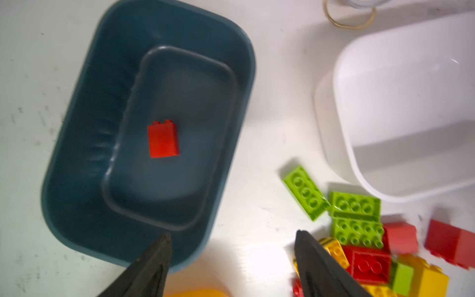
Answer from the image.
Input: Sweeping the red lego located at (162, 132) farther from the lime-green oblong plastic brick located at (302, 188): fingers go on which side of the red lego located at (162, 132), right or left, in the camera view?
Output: right
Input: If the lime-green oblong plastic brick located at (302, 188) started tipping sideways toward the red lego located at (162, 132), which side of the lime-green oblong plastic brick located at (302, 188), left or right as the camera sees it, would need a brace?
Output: left
